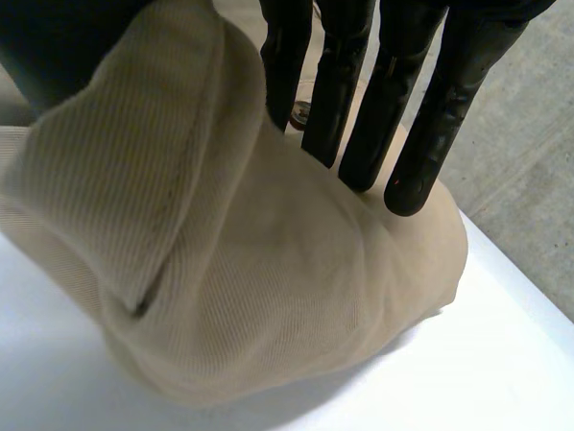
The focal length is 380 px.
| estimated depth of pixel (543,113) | 20.9 in. |
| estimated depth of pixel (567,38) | 20.4 in. |
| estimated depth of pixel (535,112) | 21.2 in. |
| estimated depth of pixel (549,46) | 21.0 in. |
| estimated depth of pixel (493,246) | 21.2 in. |
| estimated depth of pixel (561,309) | 19.7 in. |
